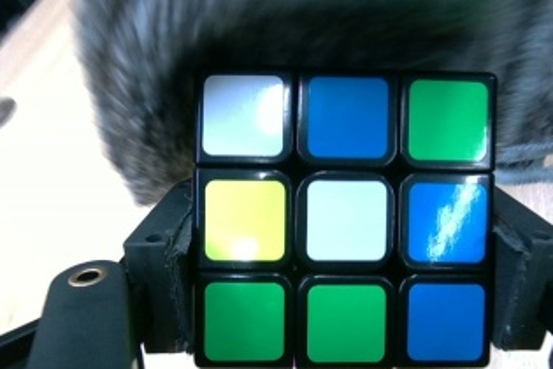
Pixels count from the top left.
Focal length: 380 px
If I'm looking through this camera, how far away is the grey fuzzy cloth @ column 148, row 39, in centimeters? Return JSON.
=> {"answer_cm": 8.6}
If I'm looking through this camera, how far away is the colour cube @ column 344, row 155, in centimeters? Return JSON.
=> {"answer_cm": 8.2}
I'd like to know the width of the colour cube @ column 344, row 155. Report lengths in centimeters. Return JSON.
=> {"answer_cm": 6.3}
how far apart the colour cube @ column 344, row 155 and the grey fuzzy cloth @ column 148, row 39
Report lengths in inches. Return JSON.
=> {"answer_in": 2.0}
